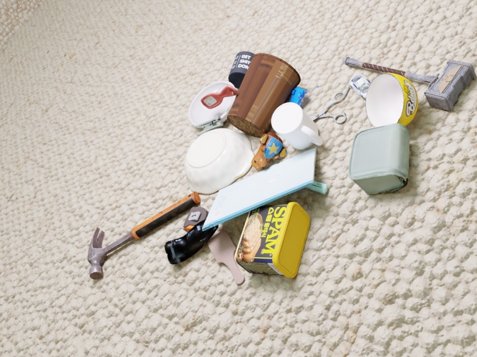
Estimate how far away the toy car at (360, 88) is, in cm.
120.7
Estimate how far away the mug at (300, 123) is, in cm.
116.8
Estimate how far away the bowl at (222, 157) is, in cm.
130.1
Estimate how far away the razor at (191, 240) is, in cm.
115.8
